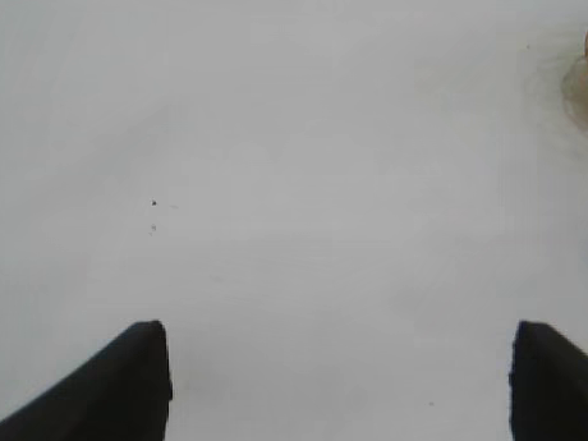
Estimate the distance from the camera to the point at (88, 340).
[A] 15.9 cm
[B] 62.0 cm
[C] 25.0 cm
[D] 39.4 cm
D
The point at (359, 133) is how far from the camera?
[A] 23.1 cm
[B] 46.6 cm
B
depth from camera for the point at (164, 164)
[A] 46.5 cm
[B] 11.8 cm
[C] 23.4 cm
A
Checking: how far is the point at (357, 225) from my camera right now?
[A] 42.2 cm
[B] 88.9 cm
A
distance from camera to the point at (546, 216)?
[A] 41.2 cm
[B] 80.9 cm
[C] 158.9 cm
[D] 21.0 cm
A
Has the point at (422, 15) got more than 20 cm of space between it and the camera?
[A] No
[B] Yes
B
